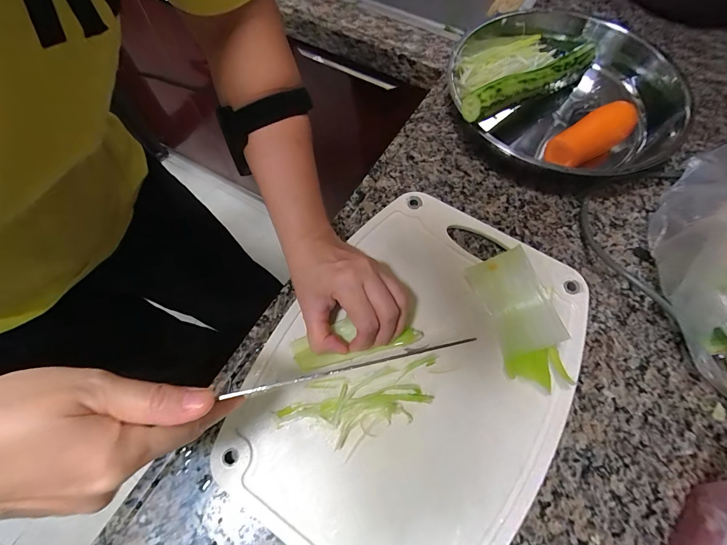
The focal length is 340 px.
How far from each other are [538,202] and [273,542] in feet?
1.40

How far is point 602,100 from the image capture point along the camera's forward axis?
0.49 metres

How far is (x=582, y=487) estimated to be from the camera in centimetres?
28.5

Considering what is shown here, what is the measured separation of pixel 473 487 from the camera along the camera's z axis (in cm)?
27.5

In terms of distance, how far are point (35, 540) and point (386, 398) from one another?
130.2cm

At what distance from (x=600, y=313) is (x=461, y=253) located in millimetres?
149

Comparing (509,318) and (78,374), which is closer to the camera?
(78,374)

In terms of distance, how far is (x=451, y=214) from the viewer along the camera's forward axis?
0.39m

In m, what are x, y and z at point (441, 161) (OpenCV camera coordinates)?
(0.097, -0.139, 0.427)

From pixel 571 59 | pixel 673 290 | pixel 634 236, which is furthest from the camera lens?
pixel 571 59

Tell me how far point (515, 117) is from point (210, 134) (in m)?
1.28

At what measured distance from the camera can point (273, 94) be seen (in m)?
0.31

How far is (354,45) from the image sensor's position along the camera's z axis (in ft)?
1.77

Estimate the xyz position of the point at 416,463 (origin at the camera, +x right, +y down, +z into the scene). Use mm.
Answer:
(45, 160, 287)

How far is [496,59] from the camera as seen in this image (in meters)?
0.47

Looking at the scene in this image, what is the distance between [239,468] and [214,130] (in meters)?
1.43

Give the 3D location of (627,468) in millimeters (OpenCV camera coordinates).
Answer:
(223, 165, 290)

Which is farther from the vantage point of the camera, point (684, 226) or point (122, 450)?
point (684, 226)

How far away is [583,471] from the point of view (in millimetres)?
289

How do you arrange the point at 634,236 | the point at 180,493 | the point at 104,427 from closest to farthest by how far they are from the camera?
the point at 104,427
the point at 180,493
the point at 634,236

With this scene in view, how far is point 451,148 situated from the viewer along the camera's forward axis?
434mm

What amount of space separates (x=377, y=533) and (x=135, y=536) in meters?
0.19

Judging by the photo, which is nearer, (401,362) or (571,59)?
(401,362)
